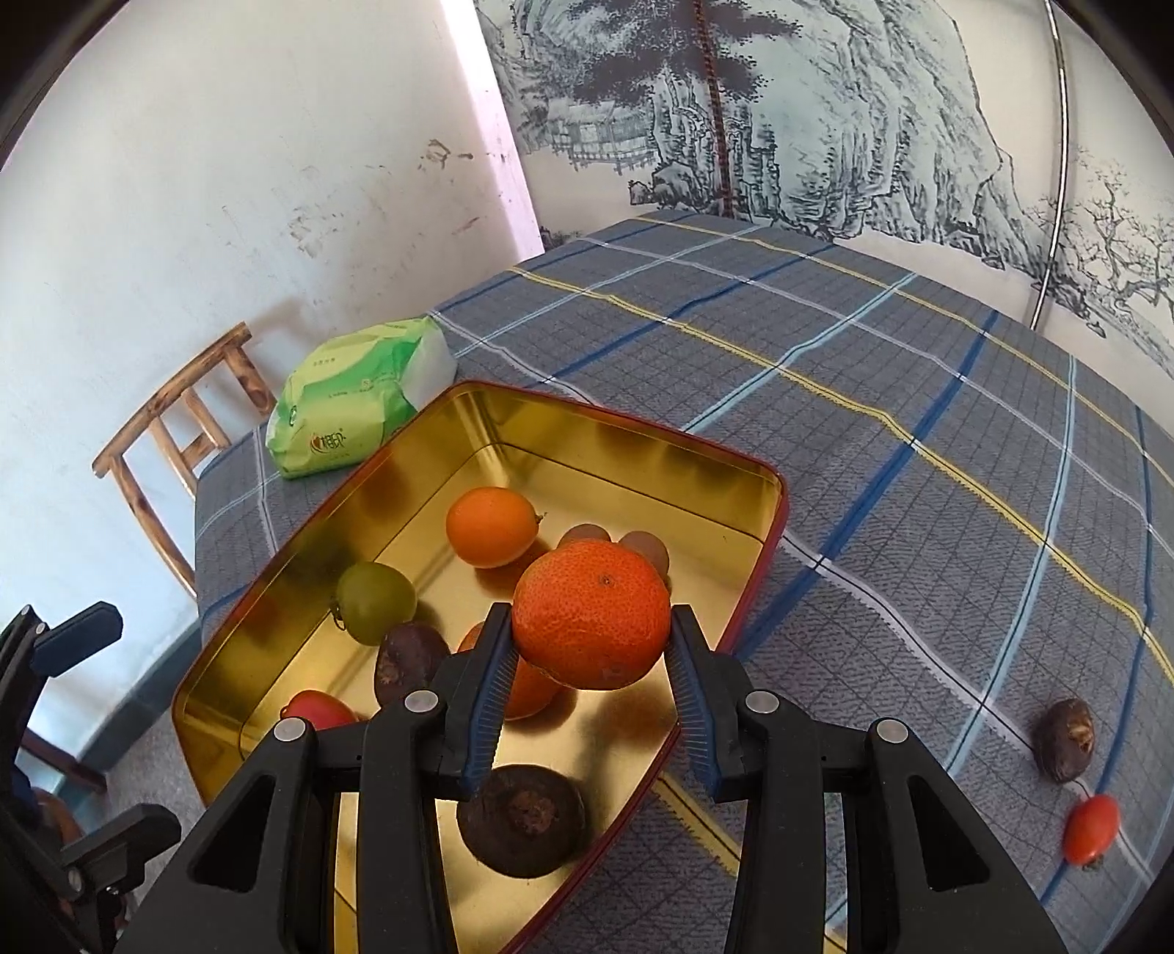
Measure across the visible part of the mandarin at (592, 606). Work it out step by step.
Real size ≈ 3.9 cm
Endpoints: (512, 604), (670, 609)
Apparent size = √((670 - 512)² + (609 - 604)²) = 158 px
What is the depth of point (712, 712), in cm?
7.6
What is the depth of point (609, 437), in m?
0.20
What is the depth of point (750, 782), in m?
0.06
